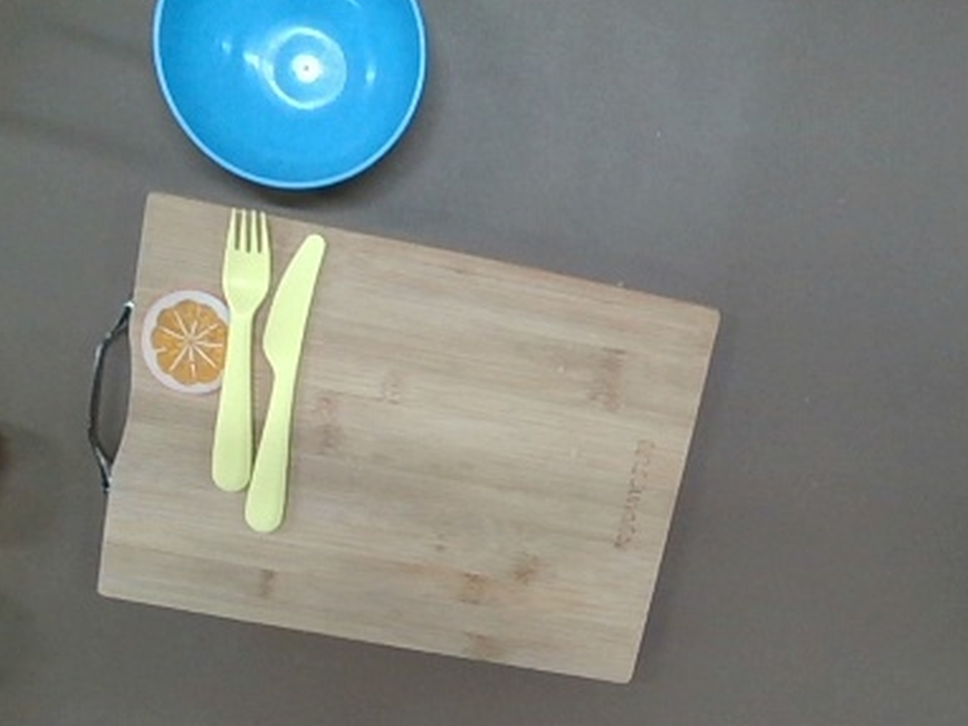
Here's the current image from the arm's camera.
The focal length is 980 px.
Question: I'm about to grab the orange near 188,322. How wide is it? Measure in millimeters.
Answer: 47 millimeters

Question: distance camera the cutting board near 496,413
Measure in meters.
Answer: I'd estimate 0.577 meters.

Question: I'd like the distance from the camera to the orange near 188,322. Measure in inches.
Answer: Around 21.7 inches.

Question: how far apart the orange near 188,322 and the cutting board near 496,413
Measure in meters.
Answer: Looks like 0.182 meters.

